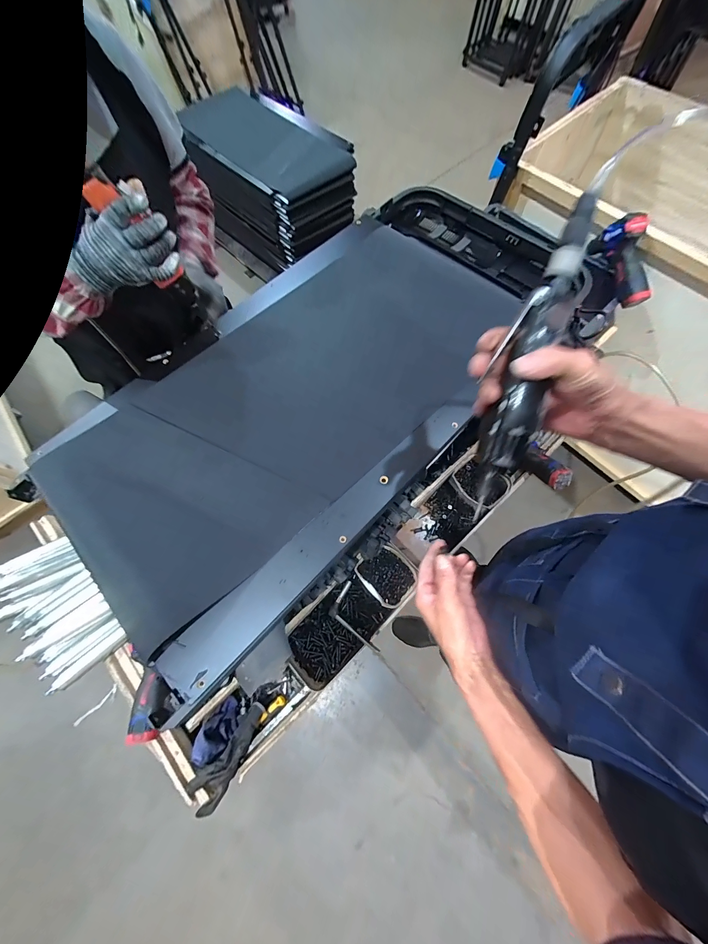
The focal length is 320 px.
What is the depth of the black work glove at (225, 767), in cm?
64.6
